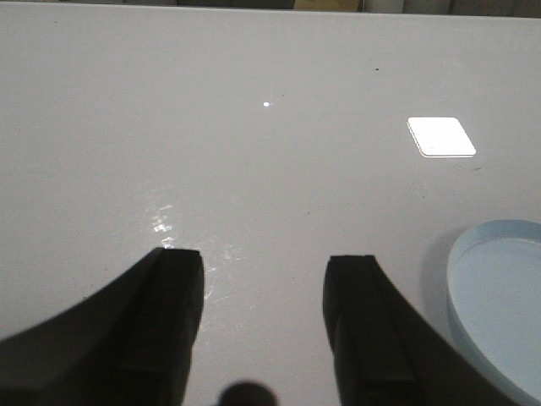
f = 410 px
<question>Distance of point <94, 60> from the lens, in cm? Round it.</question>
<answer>It's 59 cm away.</answer>
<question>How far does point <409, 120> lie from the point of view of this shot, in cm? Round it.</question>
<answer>It's 56 cm away.</answer>
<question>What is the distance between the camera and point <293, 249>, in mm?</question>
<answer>Close to 401 mm.</answer>
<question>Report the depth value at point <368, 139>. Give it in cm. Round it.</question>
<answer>Roughly 52 cm.</answer>
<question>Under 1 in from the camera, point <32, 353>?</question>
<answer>no</answer>
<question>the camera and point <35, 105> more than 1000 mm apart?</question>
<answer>no</answer>
